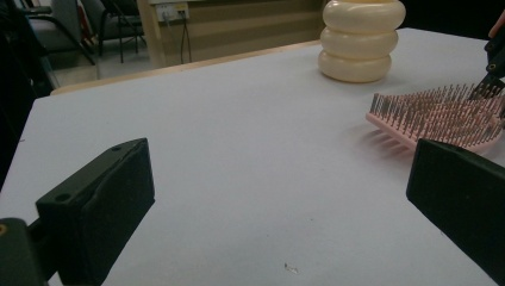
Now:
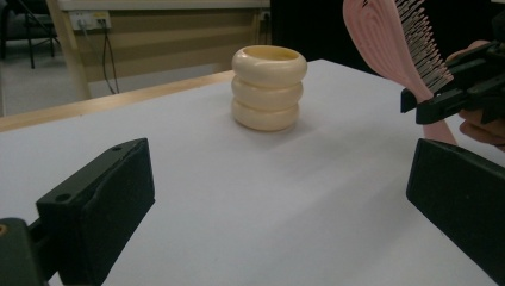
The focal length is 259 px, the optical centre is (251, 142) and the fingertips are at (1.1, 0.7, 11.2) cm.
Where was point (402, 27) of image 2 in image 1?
out of view
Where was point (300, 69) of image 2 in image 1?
[398, 13]
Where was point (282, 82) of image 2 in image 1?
[377, 27]
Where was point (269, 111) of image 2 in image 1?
[360, 60]
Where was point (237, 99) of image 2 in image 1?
[326, 51]
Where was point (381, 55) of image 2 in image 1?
out of view
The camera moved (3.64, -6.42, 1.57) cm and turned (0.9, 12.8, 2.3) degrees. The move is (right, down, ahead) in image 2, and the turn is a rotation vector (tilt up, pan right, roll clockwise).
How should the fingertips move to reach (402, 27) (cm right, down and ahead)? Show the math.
Same point in image 1: out of view, so can't triangulate
Depth ~ 19.3 cm
Right of the camera ~ 11.4 cm
Down from the camera ~ -8.7 cm
From the fingertips = (right, down, depth) - fingertips = (11.4, -8.7, 19.3) - (1.1, 0.7, 11.2) = (10.3, -9.4, 8.1) cm
Between the fingers? no
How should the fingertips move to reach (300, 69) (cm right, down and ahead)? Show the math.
Same point in image 1: (398, 13)
Lens distortion: small
Corrected for the turn = (398, 13) rotated by (-0.9, -12.8, -2.3) degrees = (324, 25)
Shift in y = 25 - 69 = -44 px
Pixels from centre = 25 - 142 = -117 px
Depth = (focal length * move down - pixels from centre * move ahead) / shift = (259 * (-6.42) - (-117) * 1.57) / (-44) = (-1662.78 - (-183.69)) / (-44) = -1479.09 / (-44) = 33.6 cm
Right of the camera = (x - centre x) * depth / focal length = (300 - 251) * 33.6 / 259 = 6.4 cm
Down from the camera = (y - centre y) * depth / focal length = (69 - 142) * 33.6 / 259 = -9.5 cm
From the fingertips = (right, down, depth) - fingertips = (6.4, -9.5, 33.6) - (1.1, 0.7, 11.2) = (5.3, -10.2, 22.4) cm
Between the fingers? no
